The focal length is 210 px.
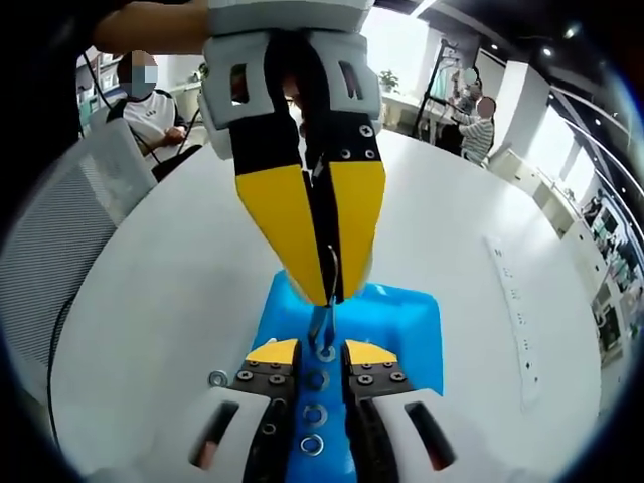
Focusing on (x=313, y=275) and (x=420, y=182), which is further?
(x=420, y=182)

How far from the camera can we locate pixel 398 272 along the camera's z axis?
0.222m

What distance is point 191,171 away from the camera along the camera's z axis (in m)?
0.305

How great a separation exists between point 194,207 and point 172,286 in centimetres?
12.1

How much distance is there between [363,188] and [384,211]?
23.7cm

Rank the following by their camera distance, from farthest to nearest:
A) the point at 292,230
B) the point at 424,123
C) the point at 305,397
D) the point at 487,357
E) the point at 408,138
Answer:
1. the point at 424,123
2. the point at 408,138
3. the point at 487,357
4. the point at 305,397
5. the point at 292,230

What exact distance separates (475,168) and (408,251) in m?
0.587

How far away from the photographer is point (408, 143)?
543 millimetres

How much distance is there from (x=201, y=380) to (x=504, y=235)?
0.517m

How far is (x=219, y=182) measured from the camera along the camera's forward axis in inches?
11.37

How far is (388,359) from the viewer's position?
80 mm

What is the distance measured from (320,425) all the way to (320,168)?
16.1 centimetres

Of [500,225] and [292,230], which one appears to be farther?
[500,225]

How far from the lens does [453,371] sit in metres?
0.149

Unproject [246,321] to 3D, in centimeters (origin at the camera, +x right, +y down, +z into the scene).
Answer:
(-6.6, 6.4, 16.4)

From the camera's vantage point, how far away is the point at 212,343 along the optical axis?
0.476 feet

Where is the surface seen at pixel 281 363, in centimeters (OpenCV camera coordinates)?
(-1.8, 5.2, 8.2)

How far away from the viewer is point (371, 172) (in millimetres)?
68

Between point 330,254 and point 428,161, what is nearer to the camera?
point 330,254

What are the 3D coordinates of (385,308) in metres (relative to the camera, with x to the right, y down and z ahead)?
(0.048, 0.048, 0.154)

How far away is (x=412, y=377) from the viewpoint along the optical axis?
0.128 meters

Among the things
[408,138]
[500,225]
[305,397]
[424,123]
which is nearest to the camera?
[305,397]

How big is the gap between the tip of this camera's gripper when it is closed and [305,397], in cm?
5.3

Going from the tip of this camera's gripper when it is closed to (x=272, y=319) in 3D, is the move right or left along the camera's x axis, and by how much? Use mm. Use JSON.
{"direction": "left", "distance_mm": 36}

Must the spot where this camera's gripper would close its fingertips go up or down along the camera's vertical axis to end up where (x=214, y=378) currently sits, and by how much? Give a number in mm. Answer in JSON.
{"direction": "down", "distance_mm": 42}

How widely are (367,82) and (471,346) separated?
0.803 feet

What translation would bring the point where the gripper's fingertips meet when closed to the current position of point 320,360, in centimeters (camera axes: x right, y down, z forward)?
(-0.6, 2.8, 2.3)
